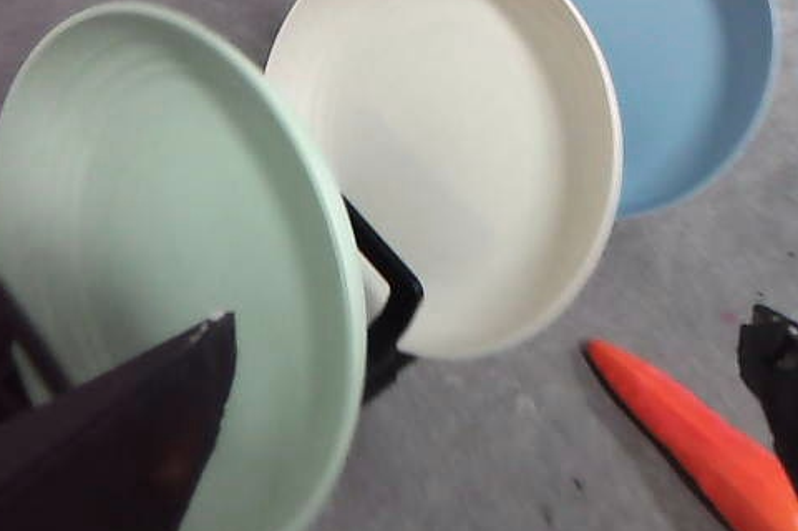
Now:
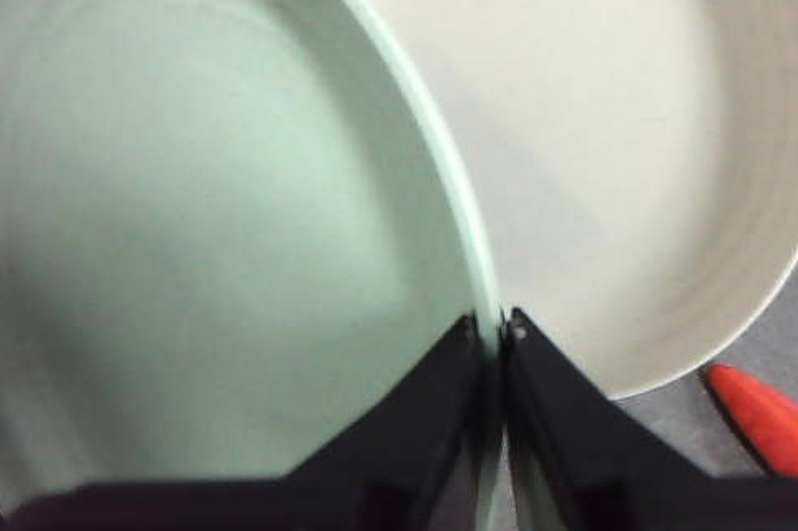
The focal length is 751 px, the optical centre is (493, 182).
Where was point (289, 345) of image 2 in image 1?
[277, 288]
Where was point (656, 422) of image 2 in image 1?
[548, 385]
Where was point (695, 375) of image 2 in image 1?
[577, 349]
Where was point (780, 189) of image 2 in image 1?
[596, 190]
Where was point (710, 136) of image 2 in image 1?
[555, 160]
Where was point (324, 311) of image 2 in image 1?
[299, 263]
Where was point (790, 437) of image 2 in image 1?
[645, 389]
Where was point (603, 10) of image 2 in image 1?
[483, 80]
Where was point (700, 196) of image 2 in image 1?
[552, 201]
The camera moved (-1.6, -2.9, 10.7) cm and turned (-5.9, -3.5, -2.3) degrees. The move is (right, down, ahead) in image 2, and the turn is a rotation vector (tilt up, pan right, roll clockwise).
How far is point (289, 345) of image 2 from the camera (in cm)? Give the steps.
In image 1: (277, 288)
Lens distortion: small
Without the rotation = (277, 288) rotated by (5.9, 3.5, 2.3) degrees = (325, 201)
Parallax in y = 201 − 345 = -144 px
Pixels from centre = 201 − 182 = 19 px
Depth = (focal length × move down − pixels from centre × move ahead) / parallax = (751 × (-2.9) − 19 × 10.7) / (-144) = (-2177.9 − 203.3) / (-144) = -2381.2 / (-144) = 16.5 cm
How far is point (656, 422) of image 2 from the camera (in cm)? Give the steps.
In image 1: (548, 385)
Lens distortion: small
Without the rotation = (548, 385) rotated by (5.9, 3.5, 2.3) degrees = (586, 308)
Parallax in y = 308 − 422 = -114 px
Pixels from centre = 308 − 182 = 126 px
Depth = (focal length × move down − pixels from centre × move ahead) / parallax = (751 × (-2.9) − 126 × 10.7) / (-114) = (-2177.9 − 1348.2) / (-114) = -3526.1 / (-114) = 30.9 cm
